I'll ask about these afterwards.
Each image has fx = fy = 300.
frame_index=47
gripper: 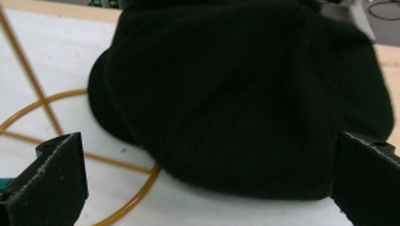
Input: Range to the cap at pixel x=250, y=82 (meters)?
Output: 0.197 m, roughly.
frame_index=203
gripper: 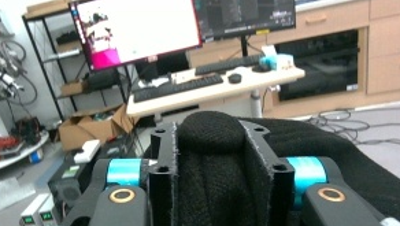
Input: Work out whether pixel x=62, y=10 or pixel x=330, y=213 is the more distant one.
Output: Pixel x=62, y=10.
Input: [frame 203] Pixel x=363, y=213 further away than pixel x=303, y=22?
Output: No.
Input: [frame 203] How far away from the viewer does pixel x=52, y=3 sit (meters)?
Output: I'd estimate 2.526 m.
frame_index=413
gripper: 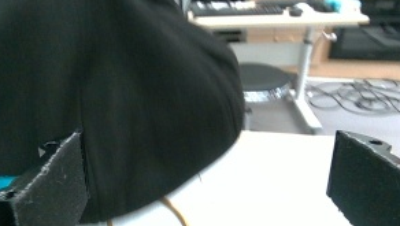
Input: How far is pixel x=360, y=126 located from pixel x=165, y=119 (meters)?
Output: It's about 1.890 m.
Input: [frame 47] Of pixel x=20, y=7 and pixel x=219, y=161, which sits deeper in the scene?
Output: Pixel x=20, y=7, I'd say.
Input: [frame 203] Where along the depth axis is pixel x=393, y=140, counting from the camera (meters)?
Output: Close to 1.874 m.
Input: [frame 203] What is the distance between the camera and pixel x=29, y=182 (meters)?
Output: 2.180 m from the camera.
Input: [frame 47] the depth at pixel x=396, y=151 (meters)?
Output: Around 0.265 m.
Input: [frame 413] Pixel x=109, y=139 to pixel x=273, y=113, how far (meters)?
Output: It's about 1.878 m.
